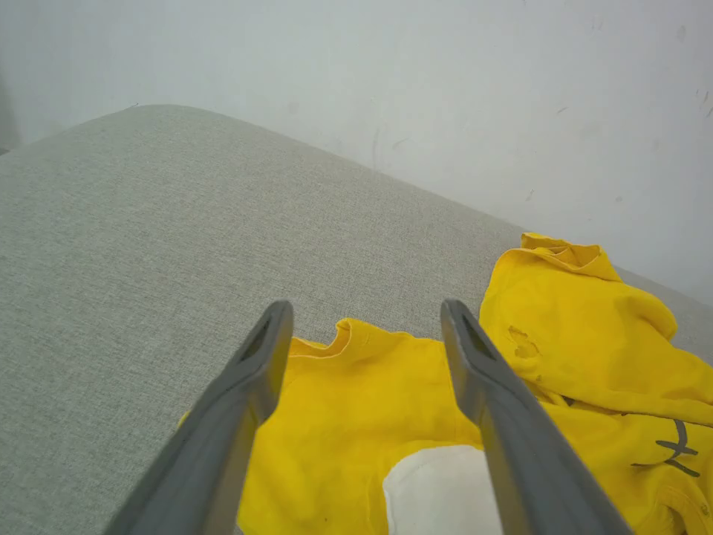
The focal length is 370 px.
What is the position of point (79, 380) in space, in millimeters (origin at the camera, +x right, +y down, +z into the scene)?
(-138, 56, 190)

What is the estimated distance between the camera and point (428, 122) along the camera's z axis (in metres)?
0.54

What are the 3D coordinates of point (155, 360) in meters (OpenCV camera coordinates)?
(-0.106, 0.049, 0.202)

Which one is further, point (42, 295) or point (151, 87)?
point (151, 87)

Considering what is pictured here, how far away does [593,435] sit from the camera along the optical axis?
19.4cm

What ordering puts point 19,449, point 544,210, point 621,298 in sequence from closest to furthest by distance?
1. point 19,449
2. point 621,298
3. point 544,210

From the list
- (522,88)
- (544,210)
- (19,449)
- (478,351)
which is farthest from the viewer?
(544,210)

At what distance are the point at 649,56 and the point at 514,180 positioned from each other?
0.23m

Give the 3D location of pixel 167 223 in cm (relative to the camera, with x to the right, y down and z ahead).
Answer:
(-14.0, -3.3, 28.1)

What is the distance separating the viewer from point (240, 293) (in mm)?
244

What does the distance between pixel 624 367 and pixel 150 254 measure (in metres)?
0.32

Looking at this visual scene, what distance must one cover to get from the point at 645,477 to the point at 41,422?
1.006 ft

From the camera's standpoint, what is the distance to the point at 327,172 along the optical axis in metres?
0.41

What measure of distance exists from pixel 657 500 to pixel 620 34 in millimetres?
505

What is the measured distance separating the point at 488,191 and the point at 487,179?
0.066 feet

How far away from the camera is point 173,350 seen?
20.8 centimetres

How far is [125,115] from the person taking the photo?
16.52 inches

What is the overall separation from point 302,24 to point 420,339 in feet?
1.63

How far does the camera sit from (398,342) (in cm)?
22.0

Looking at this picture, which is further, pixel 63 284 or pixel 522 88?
pixel 522 88

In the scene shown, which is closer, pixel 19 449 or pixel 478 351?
pixel 478 351

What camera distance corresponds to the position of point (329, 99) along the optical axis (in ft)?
1.85

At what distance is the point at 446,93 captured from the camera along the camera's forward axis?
513 mm
